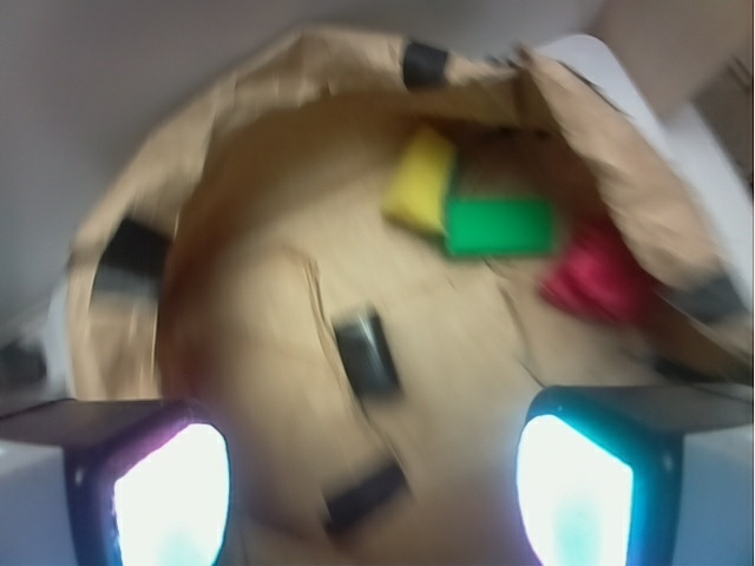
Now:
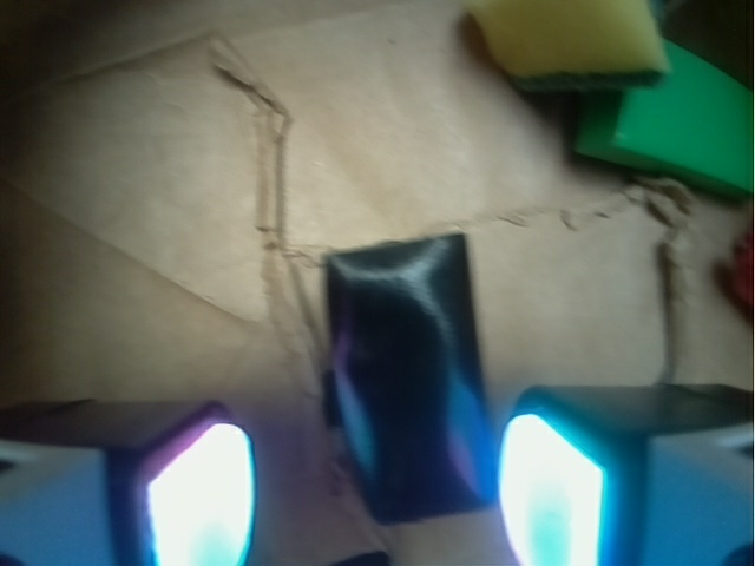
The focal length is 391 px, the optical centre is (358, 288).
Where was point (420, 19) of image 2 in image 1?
[367, 212]
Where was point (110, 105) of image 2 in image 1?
[247, 276]
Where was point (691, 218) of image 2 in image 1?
[517, 270]
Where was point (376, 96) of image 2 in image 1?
[354, 250]
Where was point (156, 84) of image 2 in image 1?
[264, 264]
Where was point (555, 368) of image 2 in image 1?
[460, 354]
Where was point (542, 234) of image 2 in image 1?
[440, 293]
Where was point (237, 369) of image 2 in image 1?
[316, 376]
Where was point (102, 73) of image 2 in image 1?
[241, 264]
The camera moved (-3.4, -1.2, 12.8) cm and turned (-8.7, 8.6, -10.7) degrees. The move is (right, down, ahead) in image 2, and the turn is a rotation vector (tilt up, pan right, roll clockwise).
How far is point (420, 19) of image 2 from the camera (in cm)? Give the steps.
In image 1: (367, 212)
Lens distortion: too large to triangulate
Estimated depth ~ 9.9 cm
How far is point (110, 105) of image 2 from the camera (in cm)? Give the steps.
In image 1: (247, 276)
Lens distortion: too large to triangulate
Estimated depth ~ 9.3 cm
